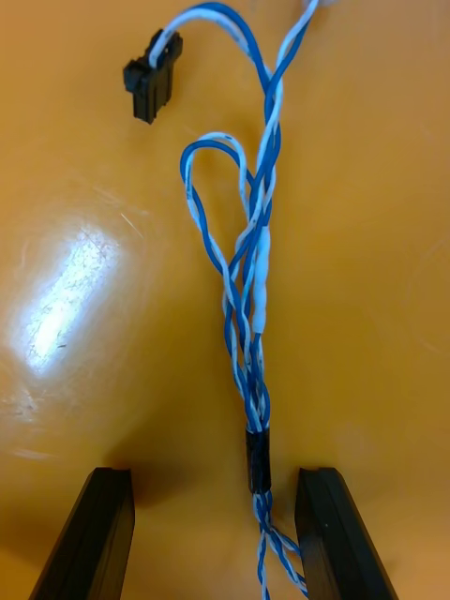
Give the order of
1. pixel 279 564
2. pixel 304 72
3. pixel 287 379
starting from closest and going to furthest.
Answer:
1. pixel 304 72
2. pixel 287 379
3. pixel 279 564

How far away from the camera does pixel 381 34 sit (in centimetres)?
6.4

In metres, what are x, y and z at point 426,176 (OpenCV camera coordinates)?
(0.041, -0.024, 0.071)

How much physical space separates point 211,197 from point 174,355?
3.8cm

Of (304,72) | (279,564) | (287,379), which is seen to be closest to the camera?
(304,72)

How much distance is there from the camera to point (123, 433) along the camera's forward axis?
99 millimetres

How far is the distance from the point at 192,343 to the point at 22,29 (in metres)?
0.071

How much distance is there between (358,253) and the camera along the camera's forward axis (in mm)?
77

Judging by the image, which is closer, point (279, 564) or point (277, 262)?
point (277, 262)

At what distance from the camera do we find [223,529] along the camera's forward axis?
0.108m

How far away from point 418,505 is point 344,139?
9.7 centimetres

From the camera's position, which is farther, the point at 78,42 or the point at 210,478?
the point at 210,478

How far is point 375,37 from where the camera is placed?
64 millimetres

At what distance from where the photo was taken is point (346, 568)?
7.0cm

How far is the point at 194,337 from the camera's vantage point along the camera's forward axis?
87 millimetres

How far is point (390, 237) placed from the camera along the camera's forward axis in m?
0.076

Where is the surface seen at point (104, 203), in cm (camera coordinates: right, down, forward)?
(-2.4, -2.0, 7.8)

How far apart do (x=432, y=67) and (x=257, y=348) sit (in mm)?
62

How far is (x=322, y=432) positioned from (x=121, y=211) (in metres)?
0.072

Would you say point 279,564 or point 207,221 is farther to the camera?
point 279,564

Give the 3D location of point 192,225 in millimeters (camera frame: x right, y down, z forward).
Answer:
(-5, -16, 78)

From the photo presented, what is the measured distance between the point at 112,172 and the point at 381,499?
107 mm

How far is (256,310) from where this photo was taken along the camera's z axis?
3.18 inches
